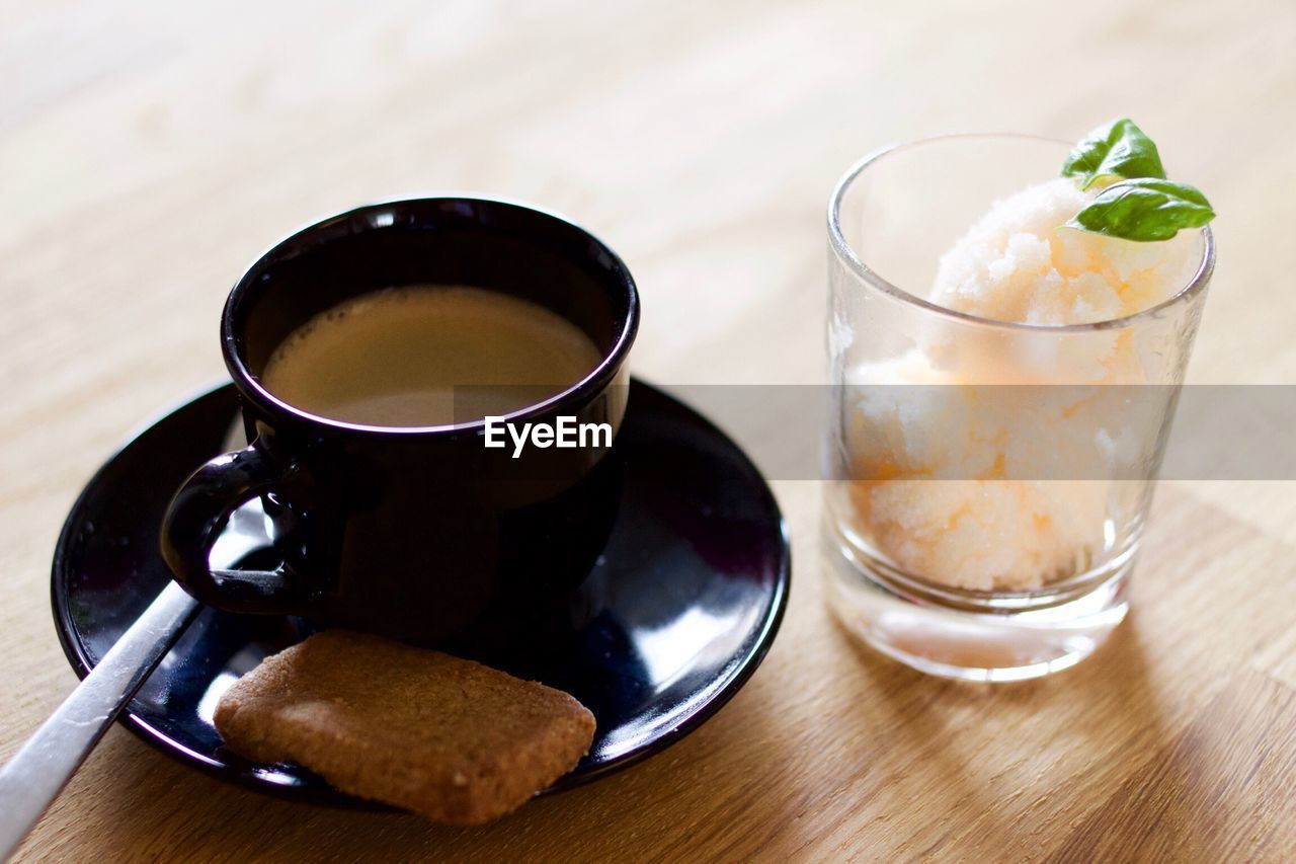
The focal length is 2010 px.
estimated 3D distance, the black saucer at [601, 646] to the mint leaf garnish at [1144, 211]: 11.9 cm
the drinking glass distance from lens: 34.5 cm
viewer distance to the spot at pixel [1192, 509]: 40.4 cm
